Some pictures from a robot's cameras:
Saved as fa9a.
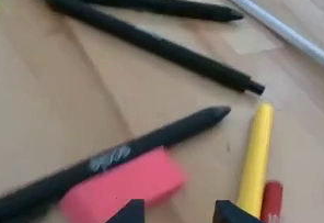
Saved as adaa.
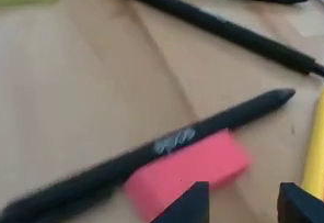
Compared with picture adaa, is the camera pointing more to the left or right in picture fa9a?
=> right
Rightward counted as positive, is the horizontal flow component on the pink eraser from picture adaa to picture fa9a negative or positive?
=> negative
